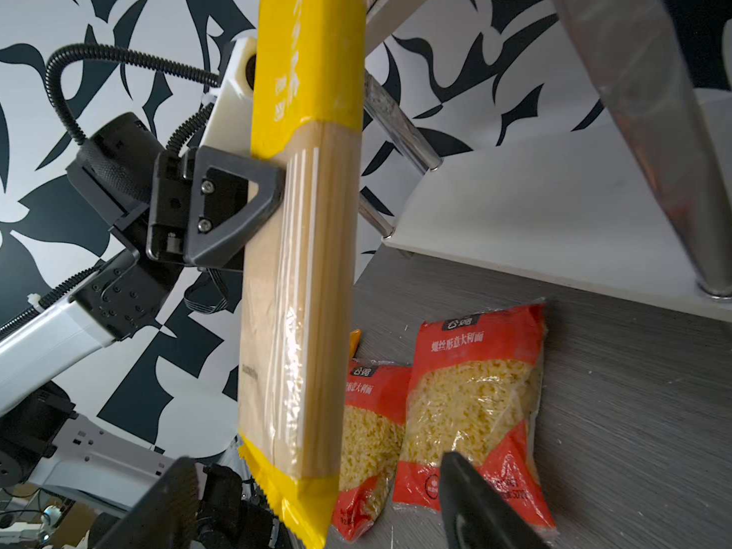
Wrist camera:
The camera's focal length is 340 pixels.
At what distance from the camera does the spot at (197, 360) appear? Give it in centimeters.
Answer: Close to 71.7 cm.
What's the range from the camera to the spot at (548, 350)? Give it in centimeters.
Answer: Looks like 40.1 cm.
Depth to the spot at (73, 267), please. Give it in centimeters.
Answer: The spot at (73, 267) sits about 57.9 cm away.
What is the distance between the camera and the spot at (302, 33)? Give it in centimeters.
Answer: 13.6 cm, roughly.
